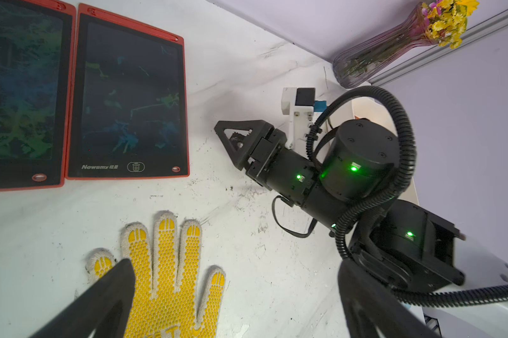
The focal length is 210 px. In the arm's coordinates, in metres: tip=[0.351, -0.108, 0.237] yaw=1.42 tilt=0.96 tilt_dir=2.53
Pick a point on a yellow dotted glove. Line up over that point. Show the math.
Yellow dotted glove: at (167, 275)
Where the gripper would land: (149, 248)
Gap right in the image ≈ 0.026 m
Gap up in the image ≈ -0.030 m
Image right, in the arm's axes = (cos(yaw), sin(yaw)) = (cos(1.42), sin(1.42)) = (0.150, 0.989)
Image up, in the arm's axes = (-sin(yaw), cos(yaw)) = (-0.989, 0.150)
Move = gap right · image right + gap up · image up = 0.026 · (0.150, 0.989) + (-0.030) · (-0.989, 0.150) = (0.034, 0.021) m
Target = tip + move = (0.351, -0.108) + (0.034, 0.021) = (0.385, -0.087) m
Distance to move = √(0.034² + 0.021²) = 0.040 m
Lined up to begin with (within 0.02 m)? 0.040 ≥ 0.02, so no
